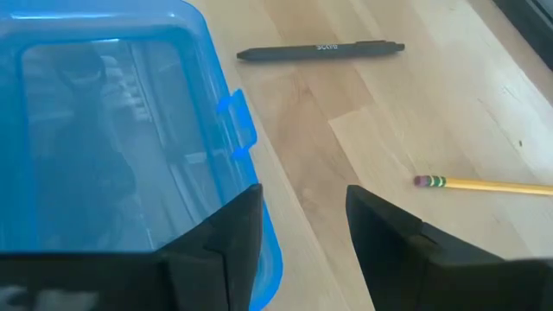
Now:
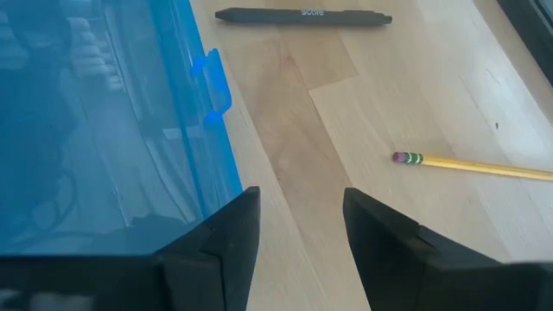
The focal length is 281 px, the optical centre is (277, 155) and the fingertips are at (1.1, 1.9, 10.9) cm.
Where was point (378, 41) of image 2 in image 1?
[393, 68]
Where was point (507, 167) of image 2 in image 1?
[535, 185]
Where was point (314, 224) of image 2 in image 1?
[341, 250]
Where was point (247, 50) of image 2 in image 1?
[268, 86]
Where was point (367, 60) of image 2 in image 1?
[383, 88]
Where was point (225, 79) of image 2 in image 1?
[250, 117]
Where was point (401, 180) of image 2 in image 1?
[424, 204]
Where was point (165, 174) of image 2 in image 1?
[190, 200]
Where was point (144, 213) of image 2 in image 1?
[168, 237]
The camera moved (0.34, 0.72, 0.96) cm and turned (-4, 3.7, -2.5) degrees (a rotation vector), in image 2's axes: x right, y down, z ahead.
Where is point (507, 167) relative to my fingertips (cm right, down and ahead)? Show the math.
Same point in image 1: (535, 185)
Lens distortion: small
Corrected for the turn = (535, 185) rotated by (4, -3.7, 2.5) degrees = (501, 174)
Parallax in y = 174 - 167 = 7 px, too small to triangulate
Depth by eye ≈ 22.0 cm
Right of the camera ≈ 18.3 cm
Down from the camera ≈ 0.9 cm
Offset = (right, down, depth) - fingertips = (18.3, 0.9, 22.0) - (1.1, 1.9, 10.9) = (17.2, -1.0, 11.1) cm
Would closing now pinch that exact spot? no
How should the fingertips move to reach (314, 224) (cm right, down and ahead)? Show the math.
Same point in image 1: (341, 250)
Lens distortion: small
Corrected for the turn = (341, 250) rotated by (4, -3.7, 2.5) degrees = (317, 230)
Parallax in y = 230 - 224 = 6 px, too small to triangulate
Depth by eye ≈ 17.5 cm
Right of the camera = (x - centre x) × depth / focal length = (314 - 277) × 17.5 / 281 = 2.3 cm
Down from the camera = (y - centre y) × depth / focal length = (224 - 155) × 17.5 / 281 = 4.3 cm
Offset = (right, down, depth) - fingertips = (2.3, 4.3, 17.5) - (1.1, 1.9, 10.9) = (1.2, 2.4, 6.6) cm
Would closing now pinch that exact spot? no
